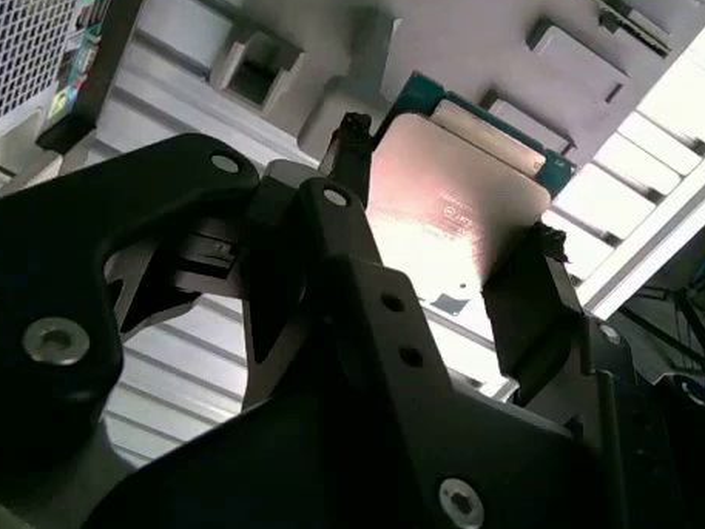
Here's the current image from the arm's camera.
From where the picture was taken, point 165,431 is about 549 millimeters away.
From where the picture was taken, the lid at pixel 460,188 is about 138 millimeters away.
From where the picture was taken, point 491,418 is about 84 millimeters away.
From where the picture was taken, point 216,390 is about 514 millimeters away.
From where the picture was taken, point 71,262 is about 77 millimeters away.
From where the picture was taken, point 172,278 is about 105 millimeters away.
